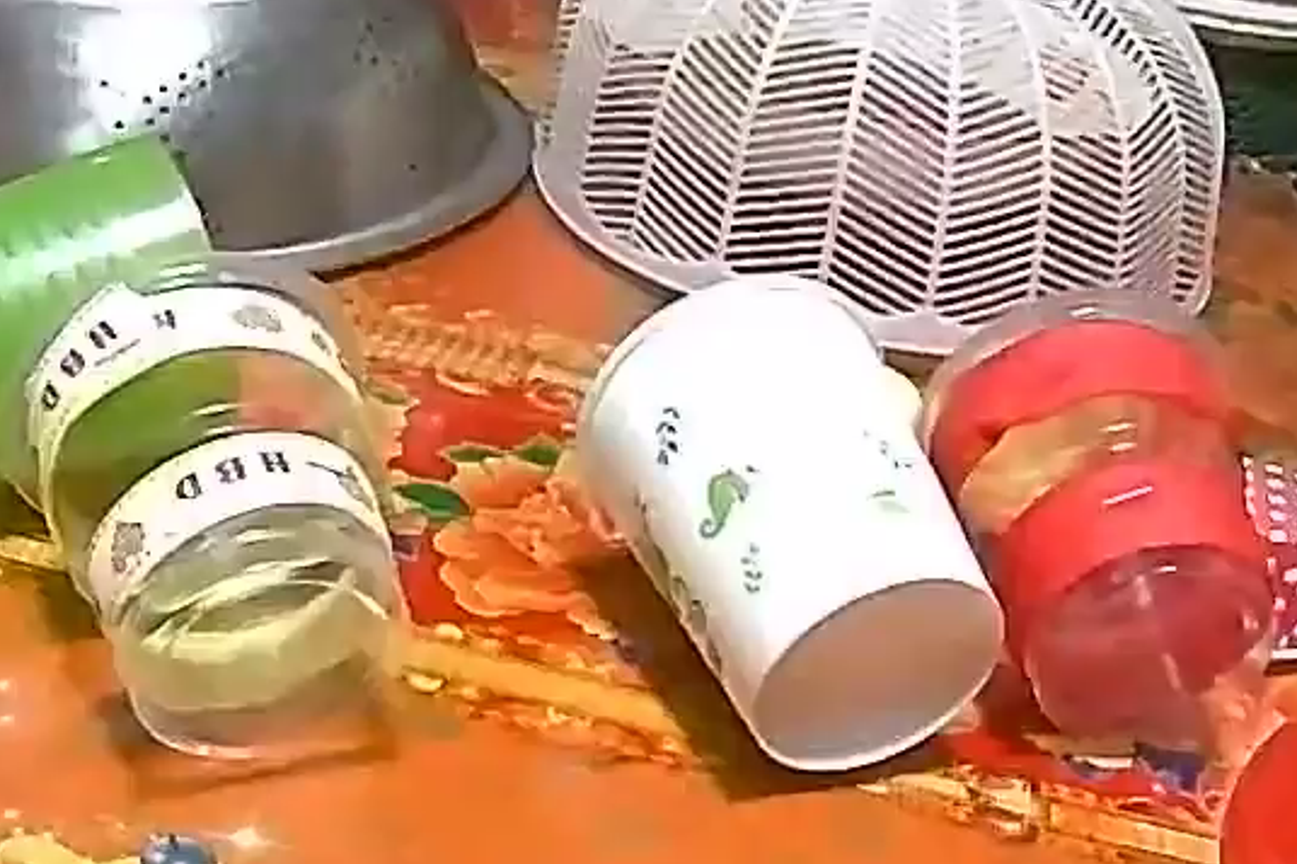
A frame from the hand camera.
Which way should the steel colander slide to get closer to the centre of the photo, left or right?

Right

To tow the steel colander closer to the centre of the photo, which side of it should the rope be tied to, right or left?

Right

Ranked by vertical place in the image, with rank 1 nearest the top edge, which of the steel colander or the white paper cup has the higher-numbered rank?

The white paper cup

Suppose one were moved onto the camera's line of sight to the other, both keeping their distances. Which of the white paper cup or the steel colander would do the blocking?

The white paper cup

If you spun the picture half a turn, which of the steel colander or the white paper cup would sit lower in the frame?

The steel colander

